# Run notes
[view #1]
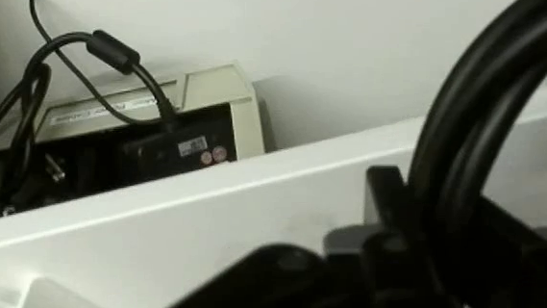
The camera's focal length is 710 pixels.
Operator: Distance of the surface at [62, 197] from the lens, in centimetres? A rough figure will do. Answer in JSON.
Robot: {"value_cm": 47}
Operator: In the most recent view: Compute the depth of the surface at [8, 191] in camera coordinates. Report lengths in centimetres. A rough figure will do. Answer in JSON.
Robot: {"value_cm": 45}
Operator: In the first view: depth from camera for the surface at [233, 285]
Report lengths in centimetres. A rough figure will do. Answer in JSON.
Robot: {"value_cm": 11}
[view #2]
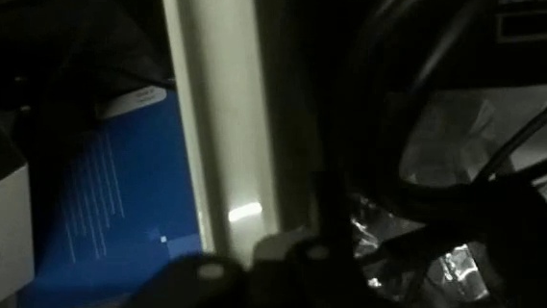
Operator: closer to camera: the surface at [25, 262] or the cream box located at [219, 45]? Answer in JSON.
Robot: {"value": "cream box located at [219, 45]"}
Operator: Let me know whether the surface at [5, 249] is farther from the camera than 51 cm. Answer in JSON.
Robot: {"value": false}
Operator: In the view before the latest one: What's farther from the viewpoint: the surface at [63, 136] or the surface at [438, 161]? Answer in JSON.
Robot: {"value": "surface at [63, 136]"}
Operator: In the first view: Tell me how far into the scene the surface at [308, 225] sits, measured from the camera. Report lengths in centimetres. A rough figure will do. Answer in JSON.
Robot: {"value_cm": 23}
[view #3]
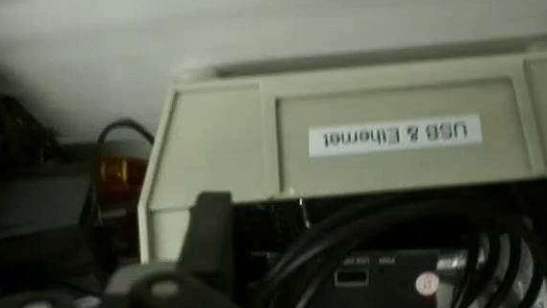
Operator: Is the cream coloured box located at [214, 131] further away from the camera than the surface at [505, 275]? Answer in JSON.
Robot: {"value": false}
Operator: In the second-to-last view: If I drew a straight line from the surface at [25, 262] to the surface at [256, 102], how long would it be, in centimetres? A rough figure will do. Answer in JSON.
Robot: {"value_cm": 24}
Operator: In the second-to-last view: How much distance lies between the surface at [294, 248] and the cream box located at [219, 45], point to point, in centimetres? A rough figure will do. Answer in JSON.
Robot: {"value_cm": 6}
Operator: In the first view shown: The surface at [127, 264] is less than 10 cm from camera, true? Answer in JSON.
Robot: {"value": false}
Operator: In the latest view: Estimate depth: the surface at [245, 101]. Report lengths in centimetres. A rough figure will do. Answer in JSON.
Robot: {"value_cm": 30}
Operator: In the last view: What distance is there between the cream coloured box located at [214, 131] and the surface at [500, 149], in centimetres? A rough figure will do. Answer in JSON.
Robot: {"value_cm": 11}
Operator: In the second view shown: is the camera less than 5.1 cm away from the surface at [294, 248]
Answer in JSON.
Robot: {"value": false}
